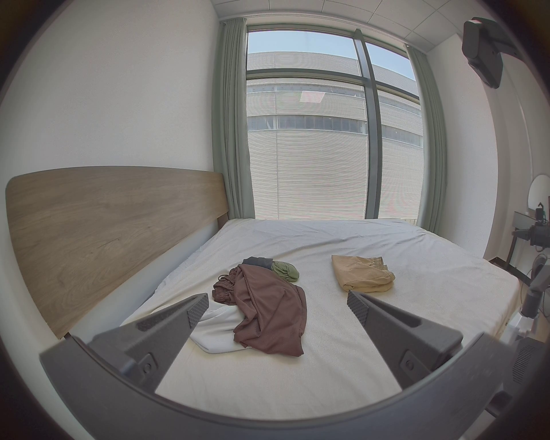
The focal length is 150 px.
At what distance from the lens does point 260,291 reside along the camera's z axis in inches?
17.15

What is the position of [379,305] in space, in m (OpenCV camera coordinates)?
(0.056, 0.045, 0.062)

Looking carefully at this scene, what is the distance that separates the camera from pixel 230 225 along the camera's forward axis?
4.223 feet

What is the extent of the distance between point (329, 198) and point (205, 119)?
1.464 m

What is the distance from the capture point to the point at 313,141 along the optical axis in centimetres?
143.0

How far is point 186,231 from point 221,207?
57.5 centimetres

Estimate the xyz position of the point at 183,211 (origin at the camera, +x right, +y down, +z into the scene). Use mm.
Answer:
(-518, -52, 760)

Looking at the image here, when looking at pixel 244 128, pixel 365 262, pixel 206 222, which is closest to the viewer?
pixel 365 262

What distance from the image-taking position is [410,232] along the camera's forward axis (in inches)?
39.88

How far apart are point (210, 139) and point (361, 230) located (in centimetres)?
157.0

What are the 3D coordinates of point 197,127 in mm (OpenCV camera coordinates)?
(-608, -729, 964)

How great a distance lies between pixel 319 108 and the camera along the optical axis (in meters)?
1.338

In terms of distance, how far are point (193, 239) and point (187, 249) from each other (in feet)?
0.322

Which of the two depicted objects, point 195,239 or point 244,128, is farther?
point 244,128

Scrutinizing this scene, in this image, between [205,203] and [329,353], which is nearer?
[329,353]

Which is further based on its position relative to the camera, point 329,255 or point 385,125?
point 385,125

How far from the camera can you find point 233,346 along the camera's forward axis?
285mm

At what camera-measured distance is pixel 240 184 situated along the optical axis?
1384 mm

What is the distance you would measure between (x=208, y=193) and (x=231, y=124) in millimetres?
707

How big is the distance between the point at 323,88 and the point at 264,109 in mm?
723

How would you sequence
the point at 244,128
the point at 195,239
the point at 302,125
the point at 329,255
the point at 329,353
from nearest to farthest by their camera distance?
the point at 329,353
the point at 329,255
the point at 195,239
the point at 244,128
the point at 302,125

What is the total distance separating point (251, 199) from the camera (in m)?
1.469

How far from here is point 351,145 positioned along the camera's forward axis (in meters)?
1.433
